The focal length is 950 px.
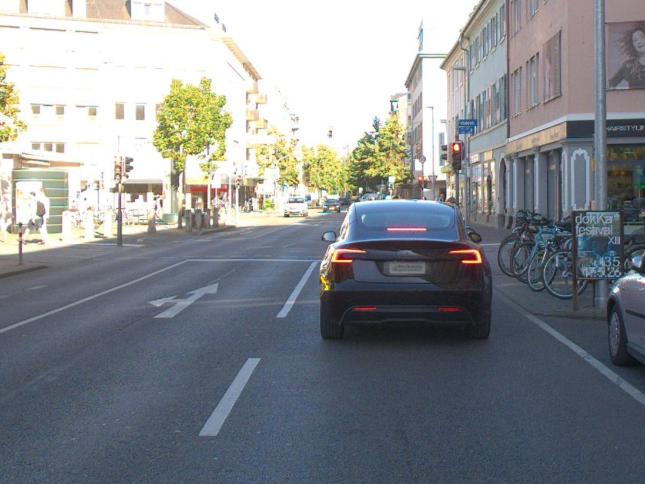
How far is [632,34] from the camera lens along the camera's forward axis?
29.8m

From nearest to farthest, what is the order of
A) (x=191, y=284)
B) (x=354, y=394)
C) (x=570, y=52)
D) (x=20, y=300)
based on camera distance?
(x=354, y=394) → (x=20, y=300) → (x=191, y=284) → (x=570, y=52)

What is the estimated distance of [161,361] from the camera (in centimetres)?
890

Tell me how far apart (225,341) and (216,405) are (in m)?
2.98

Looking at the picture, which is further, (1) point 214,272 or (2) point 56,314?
(1) point 214,272

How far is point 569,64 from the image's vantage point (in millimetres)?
30650

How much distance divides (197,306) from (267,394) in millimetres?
5845

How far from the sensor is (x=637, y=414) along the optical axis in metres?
6.87

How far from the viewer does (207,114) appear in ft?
160

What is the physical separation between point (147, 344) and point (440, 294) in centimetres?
310

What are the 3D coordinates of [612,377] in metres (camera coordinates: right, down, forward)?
(2.49, 1.11, 8.03)

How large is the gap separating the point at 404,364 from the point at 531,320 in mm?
3312

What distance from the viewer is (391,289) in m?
9.46

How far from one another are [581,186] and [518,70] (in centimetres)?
1089

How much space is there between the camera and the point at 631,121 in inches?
1177

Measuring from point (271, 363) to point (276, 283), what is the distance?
7982 mm

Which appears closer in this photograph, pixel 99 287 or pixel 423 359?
pixel 423 359

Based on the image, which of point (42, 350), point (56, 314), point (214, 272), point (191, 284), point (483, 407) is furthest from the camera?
point (214, 272)

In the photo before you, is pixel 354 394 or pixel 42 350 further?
pixel 42 350

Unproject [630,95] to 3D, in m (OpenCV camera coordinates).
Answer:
(9.98, -4.50, 29.97)

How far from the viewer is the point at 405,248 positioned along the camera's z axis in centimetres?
943

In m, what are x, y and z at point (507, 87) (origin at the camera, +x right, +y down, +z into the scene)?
(8.59, -6.84, 43.43)

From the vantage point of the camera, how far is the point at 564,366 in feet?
28.1
